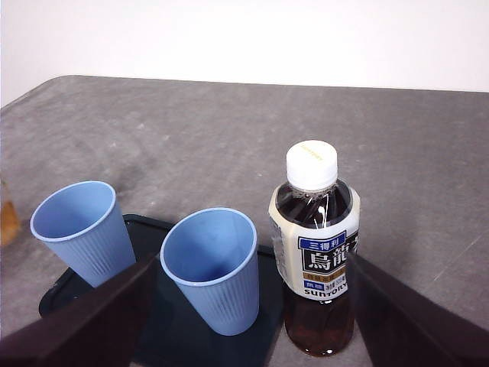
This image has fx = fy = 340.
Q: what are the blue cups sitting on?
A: a black tray
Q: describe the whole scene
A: Two blue cups sit tilted on a black tray, with a white-capped Suntory bottle of dark liquid standing to the right. They're on a grey table against a white background. Dark, blurry gripper fingers show at the bottom, and a bit of something orange-brown is cut off at the left edge.
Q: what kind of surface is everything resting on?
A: It's a plain grey tabletop with a straight far edge.
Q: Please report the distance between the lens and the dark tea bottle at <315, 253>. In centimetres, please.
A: 21.8
